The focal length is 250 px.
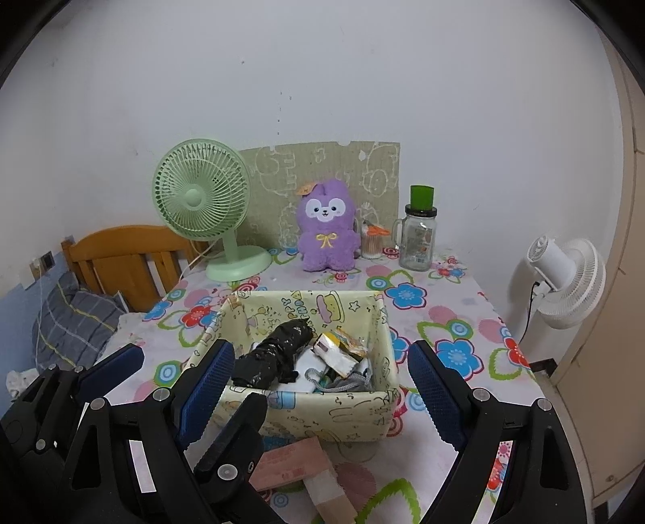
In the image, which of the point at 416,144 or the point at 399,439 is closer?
the point at 399,439

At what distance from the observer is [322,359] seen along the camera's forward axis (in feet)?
0.810

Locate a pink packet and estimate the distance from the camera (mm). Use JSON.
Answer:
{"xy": [290, 463], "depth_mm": 183}

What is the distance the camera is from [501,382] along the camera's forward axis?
252 mm

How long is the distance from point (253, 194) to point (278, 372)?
53.0 cm

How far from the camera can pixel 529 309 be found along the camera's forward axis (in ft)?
1.769

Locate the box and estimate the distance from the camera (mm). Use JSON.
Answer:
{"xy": [306, 411], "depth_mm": 181}

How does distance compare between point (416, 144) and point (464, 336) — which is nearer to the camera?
point (464, 336)

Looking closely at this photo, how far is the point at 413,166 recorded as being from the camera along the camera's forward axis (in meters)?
0.555

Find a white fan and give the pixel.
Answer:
(564, 278)

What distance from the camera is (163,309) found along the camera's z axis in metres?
0.457

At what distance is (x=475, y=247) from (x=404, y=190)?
0.285 meters

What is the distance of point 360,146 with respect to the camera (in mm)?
547

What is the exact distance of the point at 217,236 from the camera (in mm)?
491

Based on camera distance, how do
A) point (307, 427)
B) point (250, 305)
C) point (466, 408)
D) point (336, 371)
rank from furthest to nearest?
1. point (250, 305)
2. point (336, 371)
3. point (307, 427)
4. point (466, 408)

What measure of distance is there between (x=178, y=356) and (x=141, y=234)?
1.880ft

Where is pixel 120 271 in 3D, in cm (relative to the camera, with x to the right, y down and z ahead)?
(-80.6, -1.8, 76.0)

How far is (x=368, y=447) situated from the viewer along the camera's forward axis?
21.4 centimetres

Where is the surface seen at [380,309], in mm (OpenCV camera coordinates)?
(66, 37, 268)

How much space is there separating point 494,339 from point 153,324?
0.626 metres
